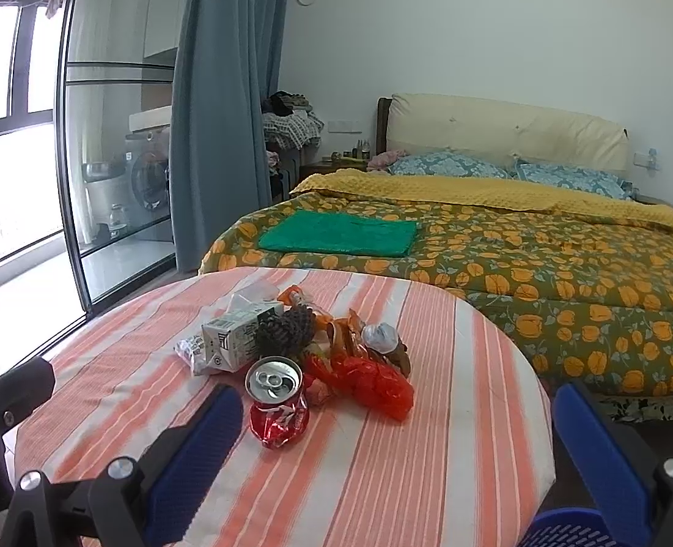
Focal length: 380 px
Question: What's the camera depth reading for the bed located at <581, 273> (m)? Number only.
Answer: 0.67

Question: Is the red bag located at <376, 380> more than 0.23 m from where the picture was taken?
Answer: yep

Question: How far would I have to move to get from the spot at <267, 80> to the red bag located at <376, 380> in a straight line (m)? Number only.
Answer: 2.79

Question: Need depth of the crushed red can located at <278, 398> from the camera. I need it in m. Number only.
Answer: 0.32

